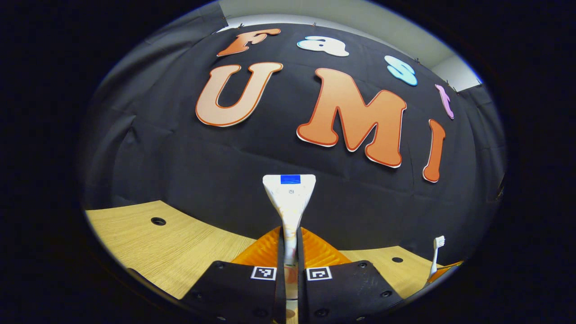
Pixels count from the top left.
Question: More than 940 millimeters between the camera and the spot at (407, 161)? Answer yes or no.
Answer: No.

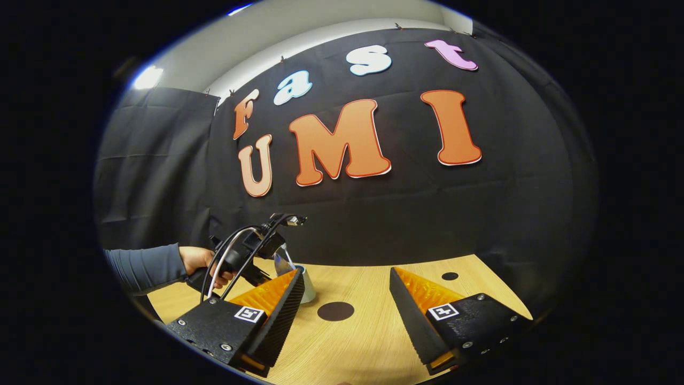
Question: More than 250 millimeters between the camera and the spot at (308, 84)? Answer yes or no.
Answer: Yes.

